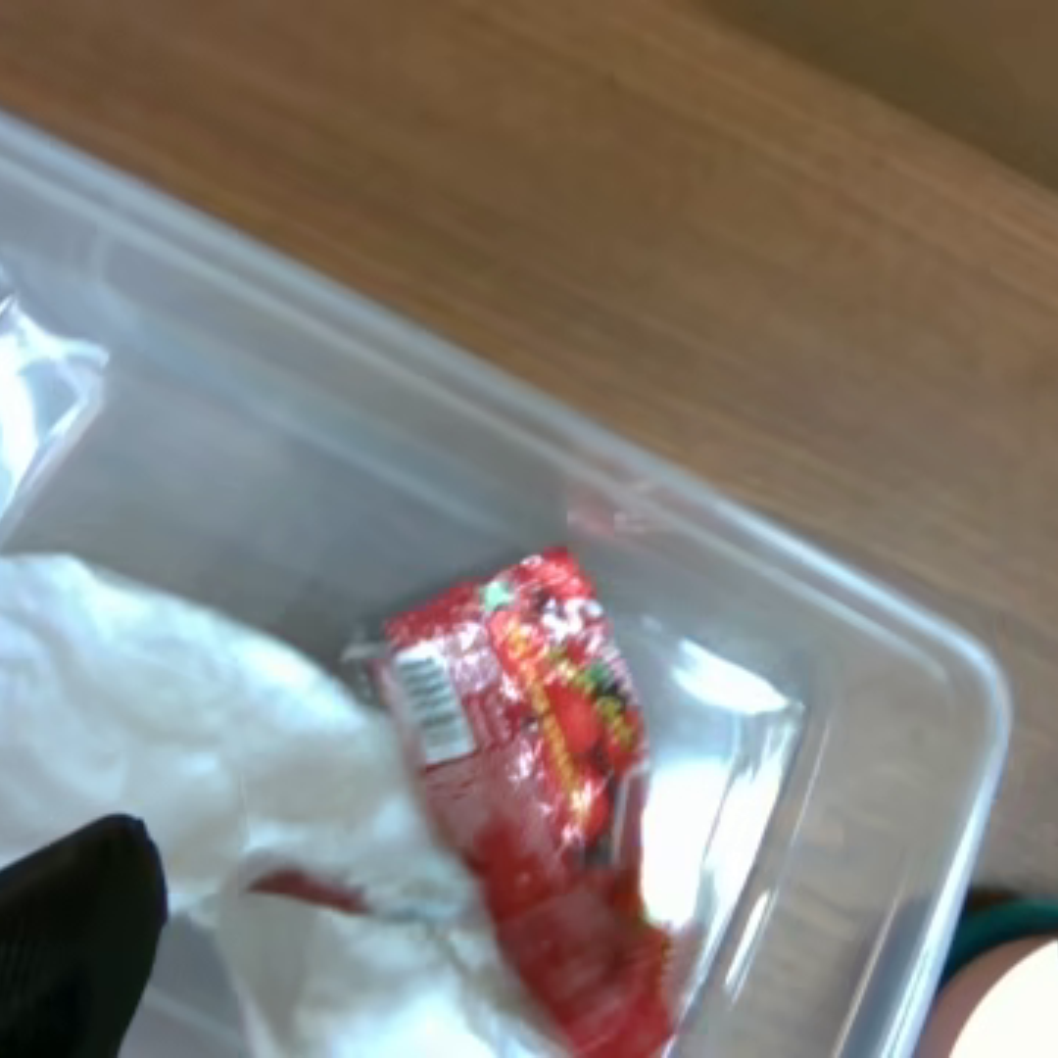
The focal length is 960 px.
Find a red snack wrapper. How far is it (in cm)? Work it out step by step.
Pixel: (527, 709)
Edge pixels: (462, 860), (644, 784)
Span in pixels = √((644 − 462)² + (860 − 784)²) = 197 px
Real span ≈ 5.6 cm
Depth = focal length × real span ÷ span in pixels = 960 × 5.6 ÷ 197 = 27.3 cm
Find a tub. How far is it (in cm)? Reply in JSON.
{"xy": [912, 633], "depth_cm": 22.2}
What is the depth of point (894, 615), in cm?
22.3
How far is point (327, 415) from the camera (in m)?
0.307
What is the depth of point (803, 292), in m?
0.349
